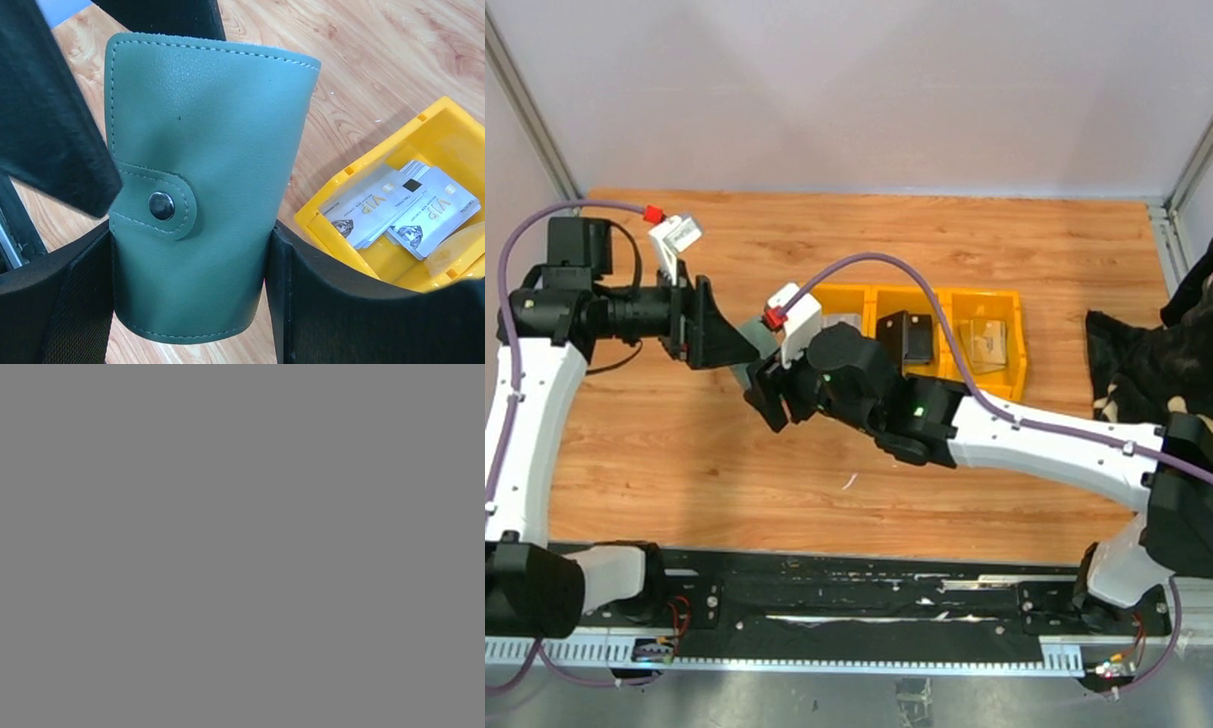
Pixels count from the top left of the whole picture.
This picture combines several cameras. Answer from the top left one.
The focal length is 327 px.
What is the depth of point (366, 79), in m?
0.41
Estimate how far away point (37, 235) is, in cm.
39.7
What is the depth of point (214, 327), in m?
0.12
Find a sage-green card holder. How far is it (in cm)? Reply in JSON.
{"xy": [200, 168], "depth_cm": 9.9}
